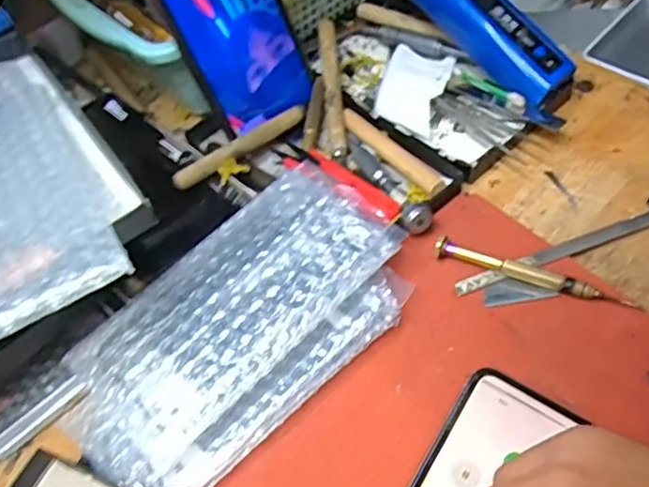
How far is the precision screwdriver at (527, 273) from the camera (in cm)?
33.5
